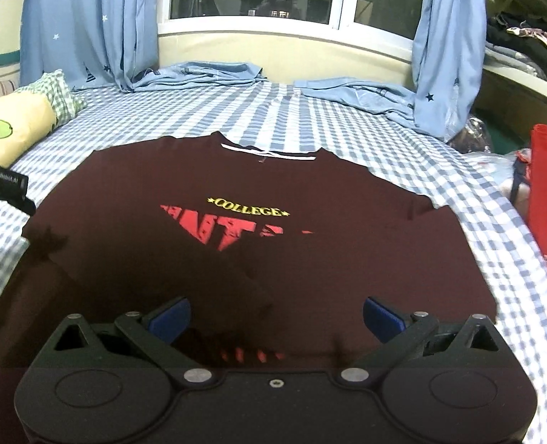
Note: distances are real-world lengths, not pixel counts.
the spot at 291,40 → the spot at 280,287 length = 110 cm
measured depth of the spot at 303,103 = 83 cm
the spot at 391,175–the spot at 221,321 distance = 44 cm
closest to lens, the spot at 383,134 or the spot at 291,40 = the spot at 383,134
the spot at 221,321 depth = 22 cm
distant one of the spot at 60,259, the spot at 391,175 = the spot at 391,175
